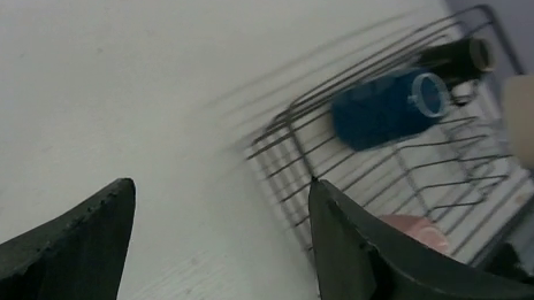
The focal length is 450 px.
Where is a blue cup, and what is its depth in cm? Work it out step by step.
Position in the image: (391, 107)
Edges: (334, 127), (447, 89)
Size in the image = √((447 - 334)² + (127 - 89)²) = 119 px
Actual size ≈ 12.9 cm
Depth = focal length × actual size / size in the image = 450 × 12.9 / 119 = 48.8 cm
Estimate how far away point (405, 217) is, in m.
0.458
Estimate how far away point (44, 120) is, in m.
0.408
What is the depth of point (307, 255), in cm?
50.7
